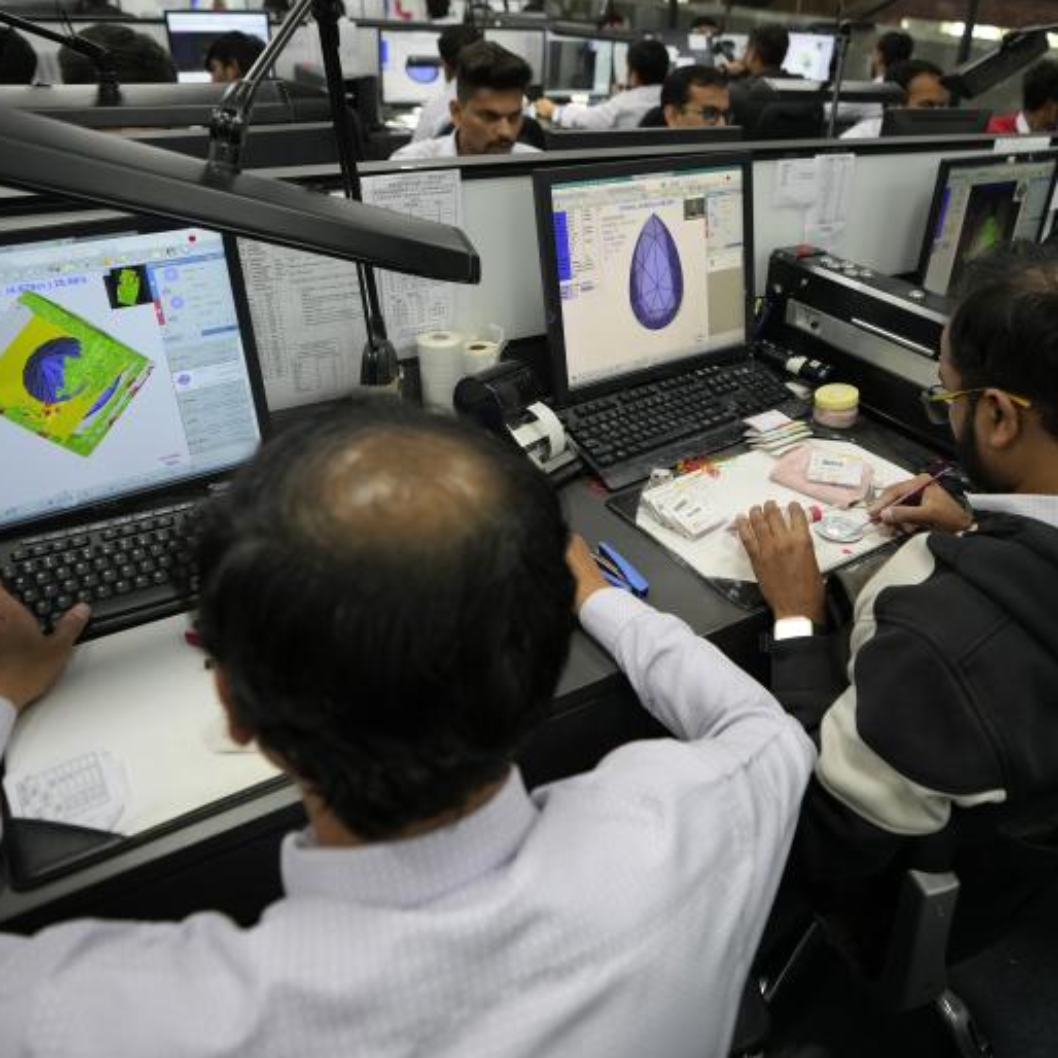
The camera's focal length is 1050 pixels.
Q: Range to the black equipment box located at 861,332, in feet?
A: 5.9
